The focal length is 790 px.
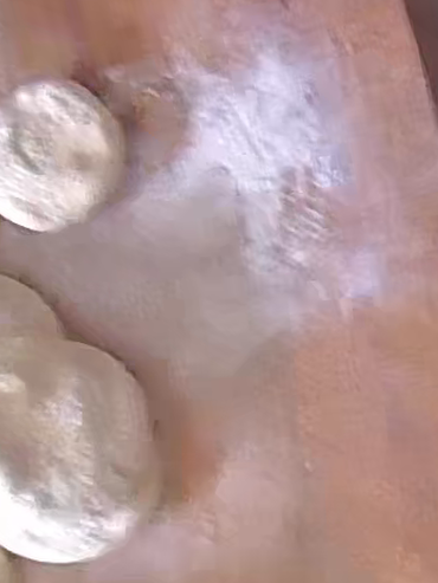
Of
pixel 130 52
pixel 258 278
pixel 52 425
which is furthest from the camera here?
pixel 130 52

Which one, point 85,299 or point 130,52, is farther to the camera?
point 130,52

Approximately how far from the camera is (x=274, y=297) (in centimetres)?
49.3

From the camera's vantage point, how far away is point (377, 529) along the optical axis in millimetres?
460

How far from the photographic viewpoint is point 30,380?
454mm

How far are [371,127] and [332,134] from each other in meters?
0.026

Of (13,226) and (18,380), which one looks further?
(13,226)

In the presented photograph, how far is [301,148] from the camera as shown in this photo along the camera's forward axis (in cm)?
51.2

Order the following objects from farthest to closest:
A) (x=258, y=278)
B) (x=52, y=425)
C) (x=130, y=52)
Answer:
(x=130, y=52)
(x=258, y=278)
(x=52, y=425)

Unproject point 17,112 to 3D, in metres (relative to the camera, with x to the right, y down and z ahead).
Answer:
(-0.130, -0.115, 0.506)

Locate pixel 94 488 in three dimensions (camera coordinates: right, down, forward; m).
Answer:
(-0.068, 0.108, 0.442)

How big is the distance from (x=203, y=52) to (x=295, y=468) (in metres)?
0.278

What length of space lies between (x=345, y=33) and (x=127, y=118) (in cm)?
15.9

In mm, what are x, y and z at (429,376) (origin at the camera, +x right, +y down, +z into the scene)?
(125, 50, 475)

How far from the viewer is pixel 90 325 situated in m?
0.483

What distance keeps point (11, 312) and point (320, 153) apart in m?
0.218

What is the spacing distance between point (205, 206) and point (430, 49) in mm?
962

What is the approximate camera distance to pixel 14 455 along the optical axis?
44.3 centimetres

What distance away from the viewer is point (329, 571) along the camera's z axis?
0.457 meters

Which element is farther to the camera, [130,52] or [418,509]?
[130,52]

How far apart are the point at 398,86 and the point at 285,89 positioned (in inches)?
2.91

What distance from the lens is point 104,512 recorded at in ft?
1.453

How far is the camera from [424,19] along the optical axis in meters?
1.299
